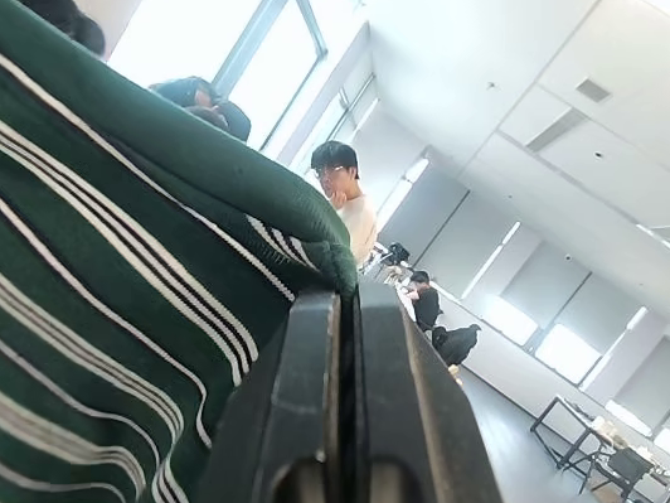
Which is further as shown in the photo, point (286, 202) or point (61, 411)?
point (61, 411)

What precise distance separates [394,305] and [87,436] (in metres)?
0.124

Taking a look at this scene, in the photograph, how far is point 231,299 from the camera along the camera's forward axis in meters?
0.103

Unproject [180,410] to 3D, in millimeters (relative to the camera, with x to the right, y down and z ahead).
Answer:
(-49, 50, 118)

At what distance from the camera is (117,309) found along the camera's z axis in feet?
0.365

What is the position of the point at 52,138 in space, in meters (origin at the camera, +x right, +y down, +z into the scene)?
(-0.072, -0.029, 0.101)

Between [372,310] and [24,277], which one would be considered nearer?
[372,310]

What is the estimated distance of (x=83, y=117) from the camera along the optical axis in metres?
0.097

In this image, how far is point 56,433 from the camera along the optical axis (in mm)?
130

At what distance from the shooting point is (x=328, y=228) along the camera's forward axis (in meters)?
0.093

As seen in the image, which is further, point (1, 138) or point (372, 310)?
point (1, 138)

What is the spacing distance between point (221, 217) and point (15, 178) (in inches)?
2.43

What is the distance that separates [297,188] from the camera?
0.095 meters

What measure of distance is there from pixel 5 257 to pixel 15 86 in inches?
2.00

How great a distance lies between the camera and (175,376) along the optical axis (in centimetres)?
11.5

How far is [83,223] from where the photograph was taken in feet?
0.350

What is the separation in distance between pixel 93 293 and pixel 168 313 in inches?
0.94

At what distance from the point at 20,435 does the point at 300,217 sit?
134 mm

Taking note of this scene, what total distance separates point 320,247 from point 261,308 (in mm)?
26

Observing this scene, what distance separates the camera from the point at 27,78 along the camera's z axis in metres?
0.097

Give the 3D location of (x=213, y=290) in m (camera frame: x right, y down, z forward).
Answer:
(-0.033, 0.011, 0.103)
